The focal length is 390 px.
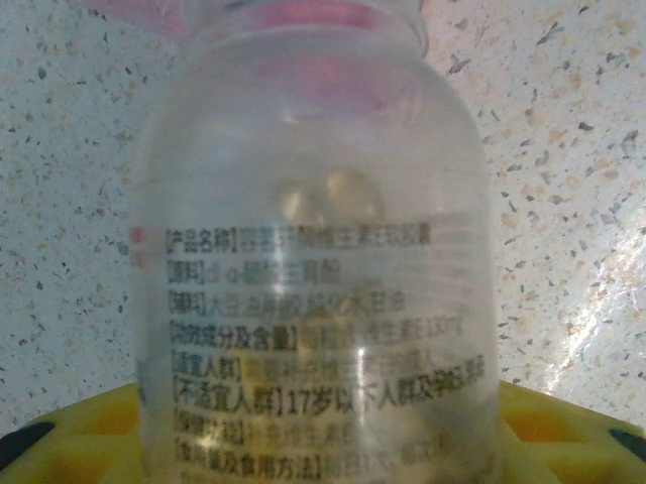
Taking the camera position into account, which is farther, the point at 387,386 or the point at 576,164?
the point at 576,164

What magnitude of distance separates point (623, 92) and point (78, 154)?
16.4 centimetres

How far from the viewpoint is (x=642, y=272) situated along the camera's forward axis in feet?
0.357

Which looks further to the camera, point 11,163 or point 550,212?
point 11,163

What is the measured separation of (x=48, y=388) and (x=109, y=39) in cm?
13.1

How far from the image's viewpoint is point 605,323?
0.113m

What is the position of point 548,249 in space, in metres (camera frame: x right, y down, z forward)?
(0.065, 0.002, 0.112)

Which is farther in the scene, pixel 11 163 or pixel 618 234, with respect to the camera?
pixel 11 163

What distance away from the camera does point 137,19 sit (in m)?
0.120

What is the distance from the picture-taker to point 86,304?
0.465 ft

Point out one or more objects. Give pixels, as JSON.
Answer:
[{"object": "clear vial", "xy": [312, 253]}]

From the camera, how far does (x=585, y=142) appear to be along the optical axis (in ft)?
0.345

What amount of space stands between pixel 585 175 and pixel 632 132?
0.015m

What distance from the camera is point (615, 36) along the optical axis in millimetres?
100

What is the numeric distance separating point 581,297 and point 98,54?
165 mm

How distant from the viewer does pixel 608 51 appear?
3.96 inches

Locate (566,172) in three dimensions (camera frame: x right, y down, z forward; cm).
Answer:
(6.7, -1.9, 10.7)

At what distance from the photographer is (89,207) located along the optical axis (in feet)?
0.441
